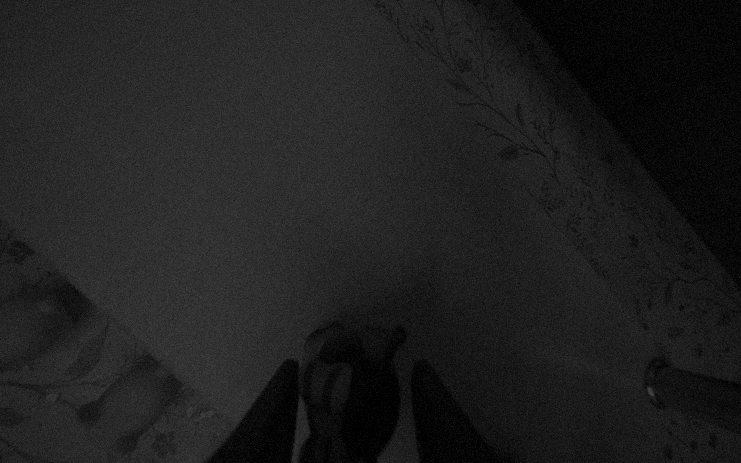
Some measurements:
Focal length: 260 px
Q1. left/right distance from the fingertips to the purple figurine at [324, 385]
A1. left by 0.8 centimetres

